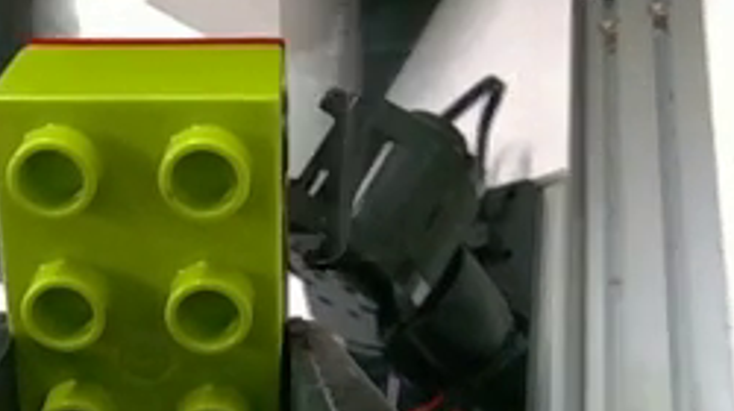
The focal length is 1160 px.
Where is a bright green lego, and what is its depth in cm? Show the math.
Pixel: (136, 157)
Edges: (10, 309), (283, 309)
Size in the image = 283 - 10 = 273 px
Physical size ≈ 3.0 cm
Distance from the camera = focal length · physical size / size in the image = 1160 · 3.0 / 273 = 12.7 cm
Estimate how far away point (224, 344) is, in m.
0.125
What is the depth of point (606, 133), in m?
0.617
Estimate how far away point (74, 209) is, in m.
0.122
